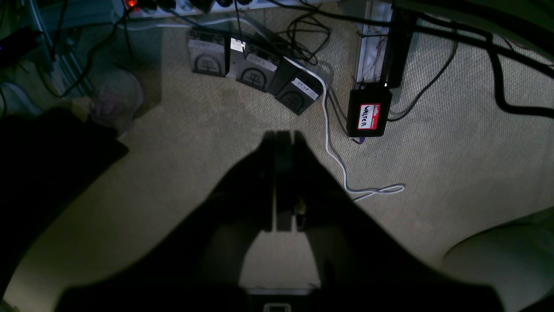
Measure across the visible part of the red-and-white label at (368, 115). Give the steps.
Actual span ≈ 6.7 cm
Endpoints: (367, 128), (370, 103)
Span in the image = sqrt((370 - 367)^2 + (128 - 103)^2) = 25 px
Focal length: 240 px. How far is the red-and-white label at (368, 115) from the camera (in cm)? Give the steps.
Depth = focal length * actual span / span in the image = 240 * 6.7 / 25 = 64.3 cm
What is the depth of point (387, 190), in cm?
93.7
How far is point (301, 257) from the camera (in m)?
1.124
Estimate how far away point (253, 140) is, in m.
0.817
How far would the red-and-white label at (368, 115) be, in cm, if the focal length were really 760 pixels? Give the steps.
Depth = focal length * actual span / span in the image = 760 * 6.7 / 25 = 203.7 cm
